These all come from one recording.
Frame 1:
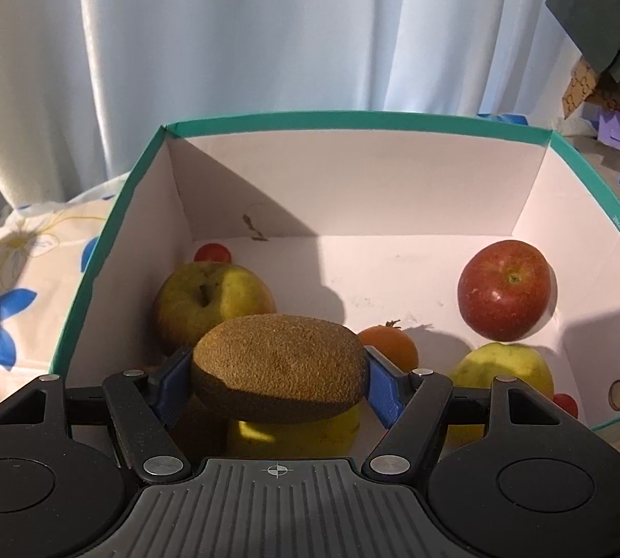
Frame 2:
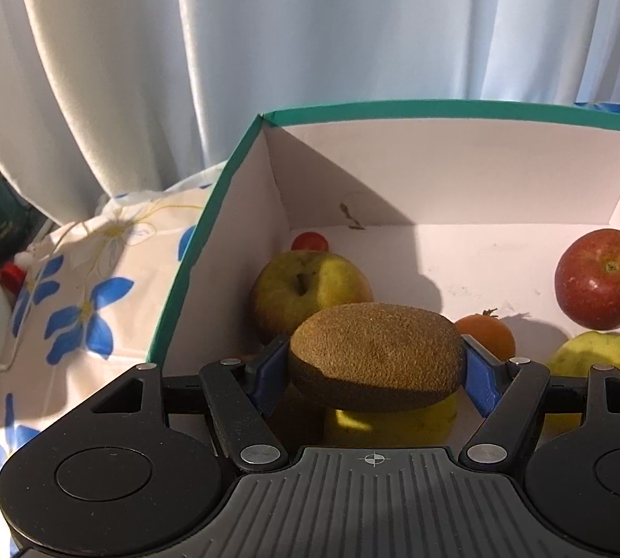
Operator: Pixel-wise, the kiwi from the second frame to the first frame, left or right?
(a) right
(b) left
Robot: b
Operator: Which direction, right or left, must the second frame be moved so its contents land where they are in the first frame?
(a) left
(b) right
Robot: a
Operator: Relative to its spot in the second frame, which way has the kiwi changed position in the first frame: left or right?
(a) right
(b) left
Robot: b
